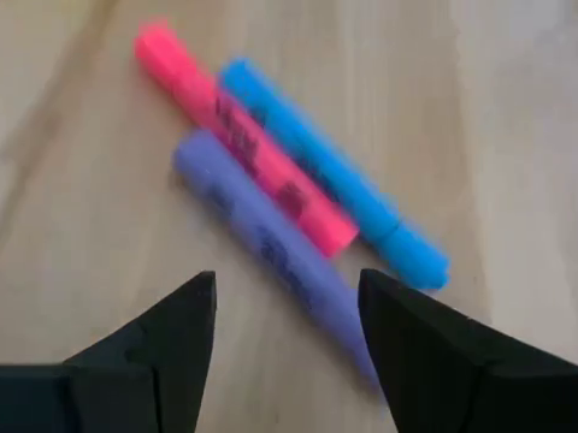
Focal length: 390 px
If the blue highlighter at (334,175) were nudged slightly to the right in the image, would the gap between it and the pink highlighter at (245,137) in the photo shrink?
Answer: no
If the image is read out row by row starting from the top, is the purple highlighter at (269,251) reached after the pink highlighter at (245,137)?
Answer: yes
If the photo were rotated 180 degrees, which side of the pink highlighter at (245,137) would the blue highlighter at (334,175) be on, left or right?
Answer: left
